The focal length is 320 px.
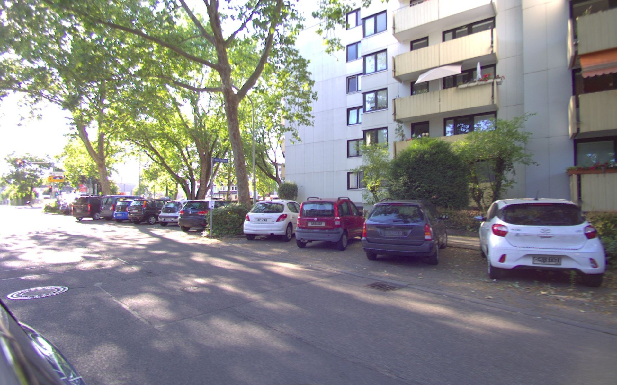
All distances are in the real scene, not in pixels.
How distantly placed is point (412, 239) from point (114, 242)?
38.6 feet

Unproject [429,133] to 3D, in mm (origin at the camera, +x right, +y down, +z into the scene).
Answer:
(9513, -4262, 24279)

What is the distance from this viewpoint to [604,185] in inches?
429

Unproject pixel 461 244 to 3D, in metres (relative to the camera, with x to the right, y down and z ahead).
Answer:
(5.45, 1.79, 11.06)

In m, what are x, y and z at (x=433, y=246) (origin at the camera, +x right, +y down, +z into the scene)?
(2.70, 1.12, 6.69)

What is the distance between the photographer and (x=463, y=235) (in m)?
11.7

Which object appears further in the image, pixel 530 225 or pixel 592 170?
pixel 592 170

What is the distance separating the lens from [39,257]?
360 inches

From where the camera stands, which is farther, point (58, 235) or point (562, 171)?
point (58, 235)

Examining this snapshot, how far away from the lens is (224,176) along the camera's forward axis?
194ft

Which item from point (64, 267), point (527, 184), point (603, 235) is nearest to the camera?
point (603, 235)

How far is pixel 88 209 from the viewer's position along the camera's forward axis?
75.8 ft

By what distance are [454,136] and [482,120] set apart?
1.70 m

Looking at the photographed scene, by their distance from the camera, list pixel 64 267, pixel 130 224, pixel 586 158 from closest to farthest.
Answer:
pixel 64 267 → pixel 586 158 → pixel 130 224

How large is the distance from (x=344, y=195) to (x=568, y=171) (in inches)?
663

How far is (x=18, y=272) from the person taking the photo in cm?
712

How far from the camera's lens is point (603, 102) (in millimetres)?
10964

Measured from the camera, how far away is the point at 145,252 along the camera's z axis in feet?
34.7

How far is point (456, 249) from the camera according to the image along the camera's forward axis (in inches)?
401

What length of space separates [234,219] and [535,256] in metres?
10.4

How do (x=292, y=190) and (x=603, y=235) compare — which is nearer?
(x=603, y=235)

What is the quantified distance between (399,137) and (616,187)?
498 inches

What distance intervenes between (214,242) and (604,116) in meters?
14.4
